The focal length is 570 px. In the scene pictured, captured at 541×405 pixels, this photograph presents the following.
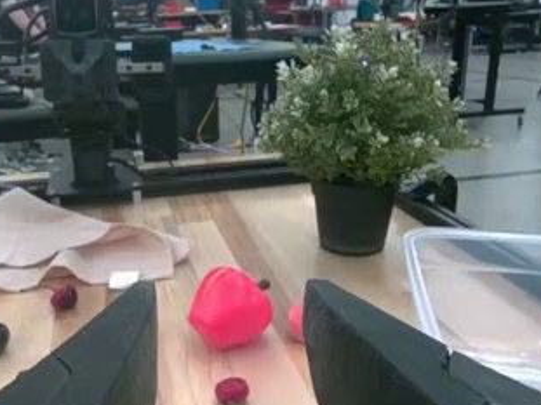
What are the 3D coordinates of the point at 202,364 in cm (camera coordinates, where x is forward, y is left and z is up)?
(40.4, 5.0, -11.7)

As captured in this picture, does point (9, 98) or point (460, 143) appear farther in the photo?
point (9, 98)

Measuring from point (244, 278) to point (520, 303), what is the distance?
192mm

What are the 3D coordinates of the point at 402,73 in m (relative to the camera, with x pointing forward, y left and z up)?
(0.494, -0.107, 0.107)

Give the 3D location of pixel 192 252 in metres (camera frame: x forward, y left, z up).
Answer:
(0.580, 0.083, -0.052)

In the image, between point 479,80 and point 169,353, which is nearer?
point 169,353

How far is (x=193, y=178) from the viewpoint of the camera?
2.556 ft

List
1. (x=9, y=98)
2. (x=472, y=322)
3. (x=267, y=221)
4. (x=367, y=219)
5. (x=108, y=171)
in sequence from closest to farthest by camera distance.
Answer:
(x=472, y=322) → (x=367, y=219) → (x=267, y=221) → (x=108, y=171) → (x=9, y=98)

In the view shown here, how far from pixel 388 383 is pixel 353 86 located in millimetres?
434

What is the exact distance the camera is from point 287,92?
0.536 m

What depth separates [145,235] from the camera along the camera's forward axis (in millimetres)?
583

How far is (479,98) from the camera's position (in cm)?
464.1

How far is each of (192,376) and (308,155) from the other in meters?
0.227

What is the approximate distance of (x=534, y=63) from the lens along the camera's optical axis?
5.501 metres

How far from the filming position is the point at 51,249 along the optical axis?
560mm

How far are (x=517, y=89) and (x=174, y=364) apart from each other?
530.5 centimetres

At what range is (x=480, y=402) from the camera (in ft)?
0.213

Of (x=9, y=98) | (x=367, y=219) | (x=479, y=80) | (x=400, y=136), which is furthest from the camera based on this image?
(x=479, y=80)

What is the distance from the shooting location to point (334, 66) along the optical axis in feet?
1.619

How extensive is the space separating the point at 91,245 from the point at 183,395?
242 mm

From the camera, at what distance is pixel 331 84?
49.2 cm

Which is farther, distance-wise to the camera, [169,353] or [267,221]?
[267,221]
